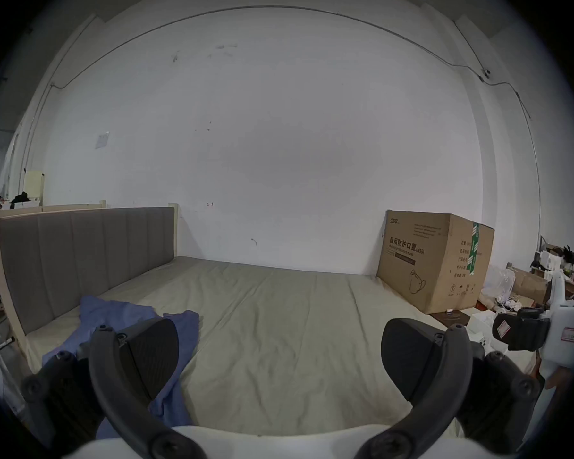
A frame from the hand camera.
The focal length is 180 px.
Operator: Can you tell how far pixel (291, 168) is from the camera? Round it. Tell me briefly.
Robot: It's 117 cm away.
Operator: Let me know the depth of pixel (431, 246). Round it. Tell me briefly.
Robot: Close to 74 cm.
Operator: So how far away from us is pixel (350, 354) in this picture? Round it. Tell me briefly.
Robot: It's 44 cm away.
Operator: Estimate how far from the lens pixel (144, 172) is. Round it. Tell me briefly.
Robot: Roughly 112 cm.
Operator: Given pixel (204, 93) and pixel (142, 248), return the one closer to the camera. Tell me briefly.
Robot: pixel (142, 248)
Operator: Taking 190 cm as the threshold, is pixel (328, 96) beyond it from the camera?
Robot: no
